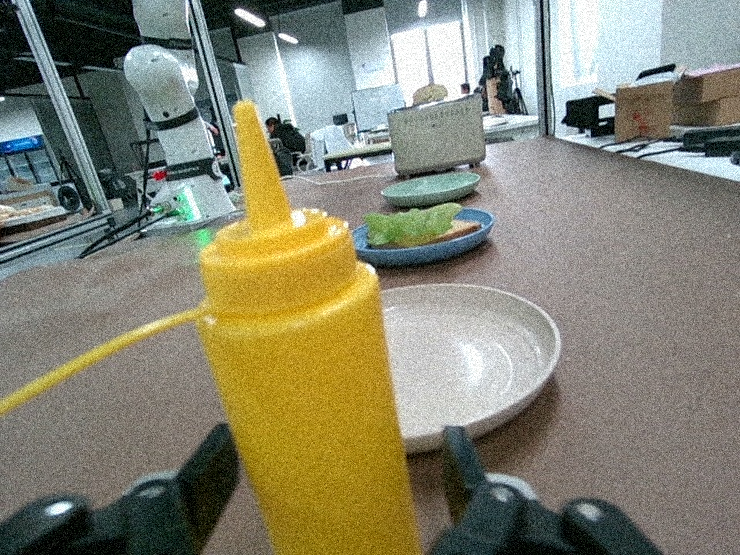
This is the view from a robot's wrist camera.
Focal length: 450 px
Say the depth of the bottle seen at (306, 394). About 4.0in
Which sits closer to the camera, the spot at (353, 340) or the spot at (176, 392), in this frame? The spot at (353, 340)
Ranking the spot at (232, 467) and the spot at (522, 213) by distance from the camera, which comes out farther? The spot at (522, 213)
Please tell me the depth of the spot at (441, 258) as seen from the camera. About 20.6in
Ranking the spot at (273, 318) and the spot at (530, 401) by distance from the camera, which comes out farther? The spot at (530, 401)
